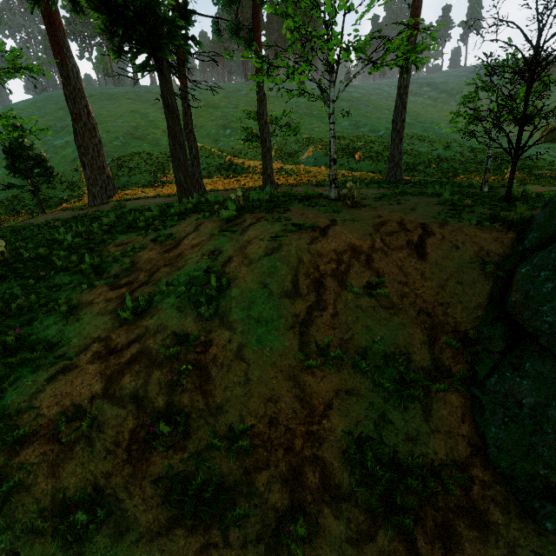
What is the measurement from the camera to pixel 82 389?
189 inches

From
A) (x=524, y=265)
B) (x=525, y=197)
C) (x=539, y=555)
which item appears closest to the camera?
(x=539, y=555)

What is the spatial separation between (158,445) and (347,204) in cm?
763

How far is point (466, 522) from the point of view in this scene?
3846 mm

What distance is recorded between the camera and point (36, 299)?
7266 millimetres

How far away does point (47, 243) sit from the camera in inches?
436

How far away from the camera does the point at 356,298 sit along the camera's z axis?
5.54m

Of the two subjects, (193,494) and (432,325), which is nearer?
(193,494)

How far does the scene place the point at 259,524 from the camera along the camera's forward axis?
4.14m

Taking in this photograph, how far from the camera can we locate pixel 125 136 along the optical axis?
37.5m

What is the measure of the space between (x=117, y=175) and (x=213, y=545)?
30419mm

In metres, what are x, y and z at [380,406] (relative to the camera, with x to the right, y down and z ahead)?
(1.79, 2.25, 4.88)

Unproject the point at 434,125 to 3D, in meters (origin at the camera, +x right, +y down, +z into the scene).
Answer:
(23.20, -22.55, 41.12)

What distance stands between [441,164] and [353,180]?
1192cm

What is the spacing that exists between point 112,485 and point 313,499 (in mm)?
3051

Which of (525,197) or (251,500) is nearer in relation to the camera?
(251,500)

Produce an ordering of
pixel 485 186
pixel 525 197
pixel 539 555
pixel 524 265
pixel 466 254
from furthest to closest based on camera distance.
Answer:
pixel 485 186 > pixel 525 197 > pixel 466 254 > pixel 524 265 > pixel 539 555

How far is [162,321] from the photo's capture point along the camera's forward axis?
5574 mm

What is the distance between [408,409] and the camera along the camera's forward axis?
4.81 meters

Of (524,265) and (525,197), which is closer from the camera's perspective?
(524,265)

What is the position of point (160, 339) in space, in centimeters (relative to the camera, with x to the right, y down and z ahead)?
(-222, 115, 523)

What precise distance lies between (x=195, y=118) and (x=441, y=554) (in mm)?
53534

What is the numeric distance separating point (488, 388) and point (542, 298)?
1.76 m
